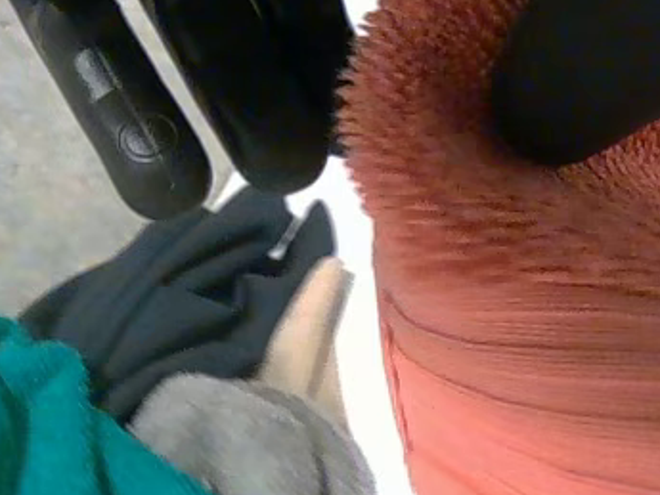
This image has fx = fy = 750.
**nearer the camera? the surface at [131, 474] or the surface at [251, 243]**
Of the two, the surface at [131, 474] and the surface at [251, 243], the one nearest the camera is the surface at [131, 474].

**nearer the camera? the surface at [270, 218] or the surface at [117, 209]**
Of the two, the surface at [270, 218] and the surface at [117, 209], the one nearest the camera is the surface at [270, 218].

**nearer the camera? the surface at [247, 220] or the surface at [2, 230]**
Of the two, the surface at [247, 220] and the surface at [2, 230], the one nearest the camera is the surface at [247, 220].

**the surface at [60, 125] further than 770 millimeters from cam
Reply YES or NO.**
NO

